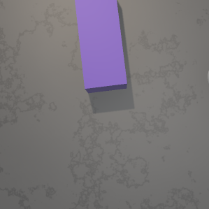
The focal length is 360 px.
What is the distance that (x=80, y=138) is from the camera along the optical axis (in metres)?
0.360

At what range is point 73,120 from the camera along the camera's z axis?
0.362m

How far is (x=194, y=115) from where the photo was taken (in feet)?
1.170

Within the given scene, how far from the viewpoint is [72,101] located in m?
0.364

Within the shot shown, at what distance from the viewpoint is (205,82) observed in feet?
1.177

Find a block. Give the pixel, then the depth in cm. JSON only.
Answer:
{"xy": [100, 38], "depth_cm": 33.3}

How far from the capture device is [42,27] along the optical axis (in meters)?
0.372

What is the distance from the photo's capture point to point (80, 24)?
1.098 ft

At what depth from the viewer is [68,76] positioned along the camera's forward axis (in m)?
0.366
